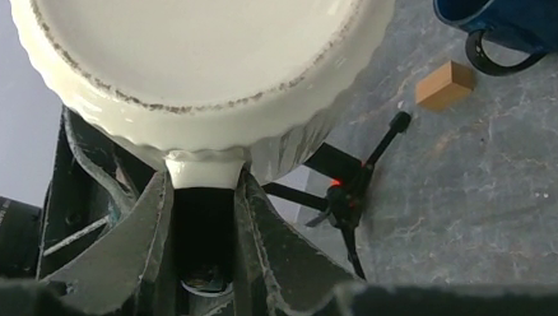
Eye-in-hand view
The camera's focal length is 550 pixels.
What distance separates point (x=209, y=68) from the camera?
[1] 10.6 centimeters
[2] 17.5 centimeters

1

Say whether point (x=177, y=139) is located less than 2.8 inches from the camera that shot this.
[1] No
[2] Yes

1

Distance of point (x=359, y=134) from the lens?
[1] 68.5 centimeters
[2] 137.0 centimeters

1

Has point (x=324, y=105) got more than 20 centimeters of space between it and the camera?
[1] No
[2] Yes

1

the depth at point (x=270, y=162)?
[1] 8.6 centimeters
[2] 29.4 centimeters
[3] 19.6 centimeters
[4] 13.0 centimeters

4

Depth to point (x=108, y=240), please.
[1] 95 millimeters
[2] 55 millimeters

1

